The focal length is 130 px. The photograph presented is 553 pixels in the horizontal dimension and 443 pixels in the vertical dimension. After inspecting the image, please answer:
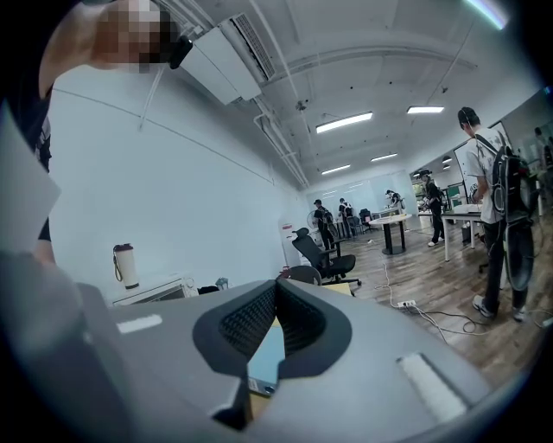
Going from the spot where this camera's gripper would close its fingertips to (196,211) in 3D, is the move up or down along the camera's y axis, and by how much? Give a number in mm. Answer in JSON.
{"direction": "up", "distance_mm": 105}

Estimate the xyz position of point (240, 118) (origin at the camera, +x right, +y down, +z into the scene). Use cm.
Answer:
(-73.5, -197.0, 220.0)

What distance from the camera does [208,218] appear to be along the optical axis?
44.43 inches

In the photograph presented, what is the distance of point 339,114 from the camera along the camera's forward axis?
2856 mm

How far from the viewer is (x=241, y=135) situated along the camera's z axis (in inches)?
82.87

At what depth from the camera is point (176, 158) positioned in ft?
2.922

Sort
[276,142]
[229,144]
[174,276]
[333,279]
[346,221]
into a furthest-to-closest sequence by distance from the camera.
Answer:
1. [346,221]
2. [276,142]
3. [333,279]
4. [229,144]
5. [174,276]

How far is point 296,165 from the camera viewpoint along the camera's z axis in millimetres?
3776

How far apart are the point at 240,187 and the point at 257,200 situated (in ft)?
1.518

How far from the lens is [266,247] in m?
2.050

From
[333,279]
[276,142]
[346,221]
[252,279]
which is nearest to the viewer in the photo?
[252,279]

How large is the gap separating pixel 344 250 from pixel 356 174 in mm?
3206

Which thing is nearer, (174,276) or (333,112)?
(174,276)

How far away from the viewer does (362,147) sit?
14.816 ft

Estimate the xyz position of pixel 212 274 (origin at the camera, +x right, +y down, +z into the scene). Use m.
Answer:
(-0.561, 0.490, 1.003)

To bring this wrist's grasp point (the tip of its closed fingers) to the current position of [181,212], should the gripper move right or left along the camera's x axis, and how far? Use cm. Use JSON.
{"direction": "left", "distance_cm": 73.1}

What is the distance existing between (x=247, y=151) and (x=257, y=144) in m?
0.676

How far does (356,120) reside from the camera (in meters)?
2.061

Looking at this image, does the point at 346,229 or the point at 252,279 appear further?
the point at 346,229

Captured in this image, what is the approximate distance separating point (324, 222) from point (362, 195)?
96.84 inches

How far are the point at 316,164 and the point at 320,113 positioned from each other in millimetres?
2388

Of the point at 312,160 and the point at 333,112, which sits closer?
the point at 333,112

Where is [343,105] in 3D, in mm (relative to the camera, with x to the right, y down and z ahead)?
(1696, -2868, 2538)

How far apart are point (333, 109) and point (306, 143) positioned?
1561 mm

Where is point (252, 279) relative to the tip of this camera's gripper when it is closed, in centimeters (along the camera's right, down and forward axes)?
(-29.6, 70.1, 139.8)

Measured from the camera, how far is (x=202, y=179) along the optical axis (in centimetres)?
114.1

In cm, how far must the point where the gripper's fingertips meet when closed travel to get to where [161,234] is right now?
96.4
